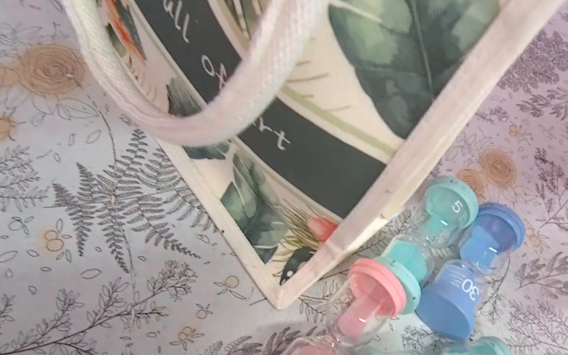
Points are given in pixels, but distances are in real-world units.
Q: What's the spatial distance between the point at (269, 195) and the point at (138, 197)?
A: ~89 mm.
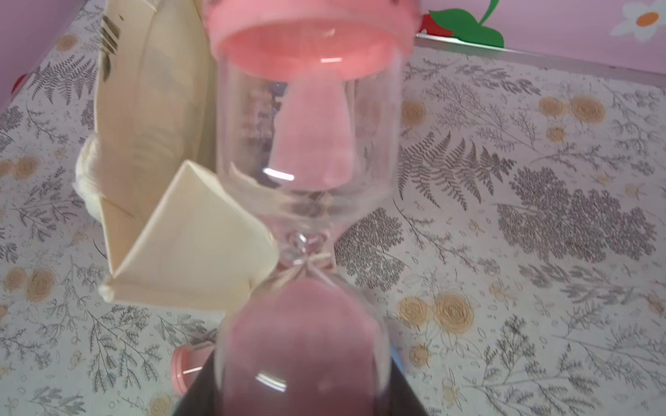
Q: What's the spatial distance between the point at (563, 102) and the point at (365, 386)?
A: ~507 mm.
